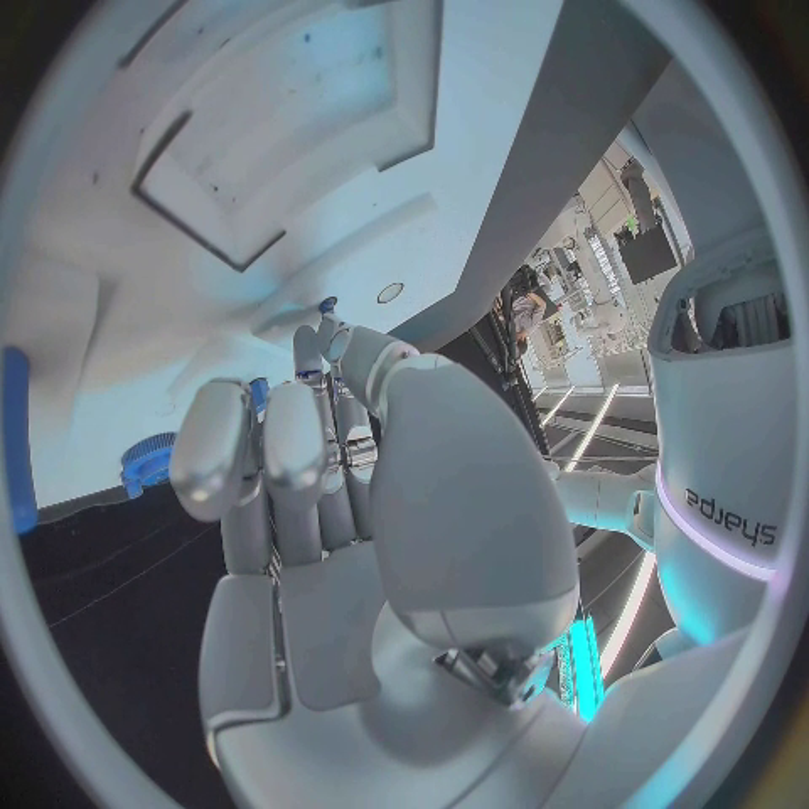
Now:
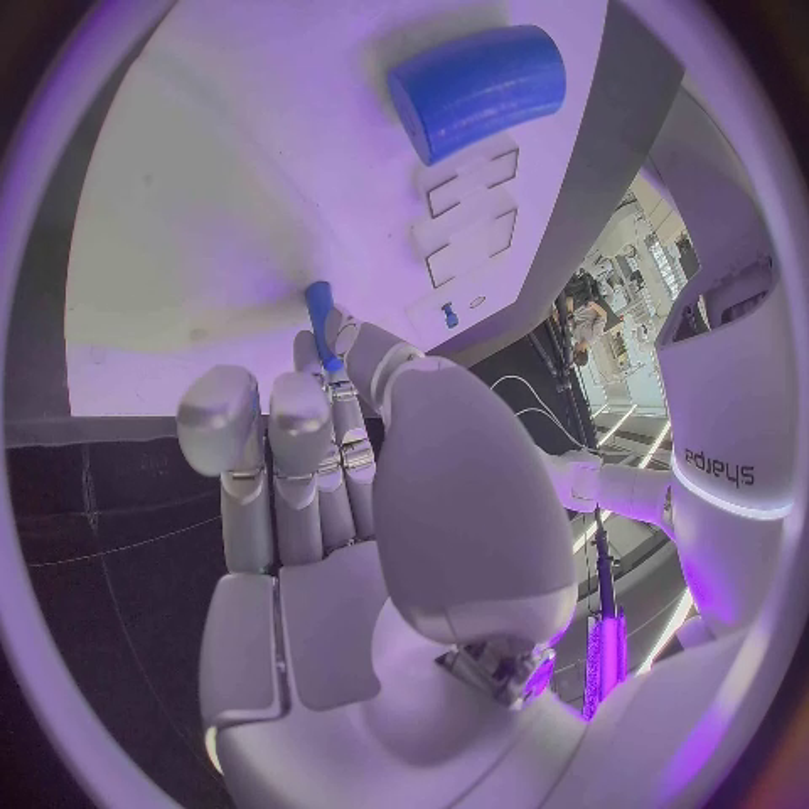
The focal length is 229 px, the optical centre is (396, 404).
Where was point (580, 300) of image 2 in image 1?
[519, 291]
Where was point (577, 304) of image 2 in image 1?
[516, 295]
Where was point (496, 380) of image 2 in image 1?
hidden
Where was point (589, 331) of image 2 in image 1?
[528, 320]
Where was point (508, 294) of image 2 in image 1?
[443, 281]
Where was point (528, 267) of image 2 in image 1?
[474, 238]
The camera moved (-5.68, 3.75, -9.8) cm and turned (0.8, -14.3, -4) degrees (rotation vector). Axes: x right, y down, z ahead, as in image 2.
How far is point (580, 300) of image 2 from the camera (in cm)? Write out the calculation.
Same point in image 1: (519, 291)
Lens distortion: too large to triangulate
Estimated depth ≈ 202.4 cm
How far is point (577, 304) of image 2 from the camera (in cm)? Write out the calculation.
Same point in image 1: (516, 295)
Lens distortion: too large to triangulate
Estimated depth ≈ 204.5 cm
